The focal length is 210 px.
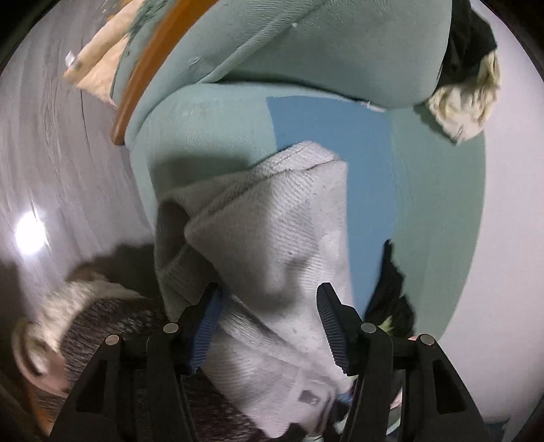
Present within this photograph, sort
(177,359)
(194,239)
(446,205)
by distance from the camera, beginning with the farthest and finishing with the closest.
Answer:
(446,205) → (194,239) → (177,359)

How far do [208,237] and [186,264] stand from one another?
0.024 metres

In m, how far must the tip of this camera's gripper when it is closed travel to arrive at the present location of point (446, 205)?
0.691

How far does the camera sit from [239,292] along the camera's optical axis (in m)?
0.124

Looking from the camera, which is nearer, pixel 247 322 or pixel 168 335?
pixel 168 335

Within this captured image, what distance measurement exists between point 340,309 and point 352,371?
3.2cm

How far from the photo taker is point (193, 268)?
115mm

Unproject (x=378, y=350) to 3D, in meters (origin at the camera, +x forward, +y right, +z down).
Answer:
(0.062, 0.040, 0.045)

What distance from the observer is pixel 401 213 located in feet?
2.011

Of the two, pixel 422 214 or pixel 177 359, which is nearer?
pixel 177 359

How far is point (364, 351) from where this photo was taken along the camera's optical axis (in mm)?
67

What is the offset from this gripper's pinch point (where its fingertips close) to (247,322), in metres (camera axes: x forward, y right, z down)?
(-0.004, -0.015, 0.025)

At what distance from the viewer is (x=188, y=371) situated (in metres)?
0.062

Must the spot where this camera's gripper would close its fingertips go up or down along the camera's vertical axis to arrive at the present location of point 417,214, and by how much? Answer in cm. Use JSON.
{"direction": "up", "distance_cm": 8.7}

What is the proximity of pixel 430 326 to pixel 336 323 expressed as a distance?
86.5 cm

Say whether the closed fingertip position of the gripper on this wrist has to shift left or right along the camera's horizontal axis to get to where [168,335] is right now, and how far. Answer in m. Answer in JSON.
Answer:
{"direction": "left", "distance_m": 0.041}

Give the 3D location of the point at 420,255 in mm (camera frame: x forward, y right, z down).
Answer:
(600, 525, 87)

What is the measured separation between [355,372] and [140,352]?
8.6 centimetres

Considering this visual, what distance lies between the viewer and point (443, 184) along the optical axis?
19.25 inches

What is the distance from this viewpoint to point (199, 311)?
88 millimetres

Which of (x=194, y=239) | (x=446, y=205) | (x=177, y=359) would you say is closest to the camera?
(x=177, y=359)

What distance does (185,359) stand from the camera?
0.207 feet

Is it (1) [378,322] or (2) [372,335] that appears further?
(1) [378,322]

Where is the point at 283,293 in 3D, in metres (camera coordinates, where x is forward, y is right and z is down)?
(0.133, 0.009, 0.041)

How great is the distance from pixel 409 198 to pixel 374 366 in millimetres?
692

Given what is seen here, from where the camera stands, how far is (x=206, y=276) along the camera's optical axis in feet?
0.392
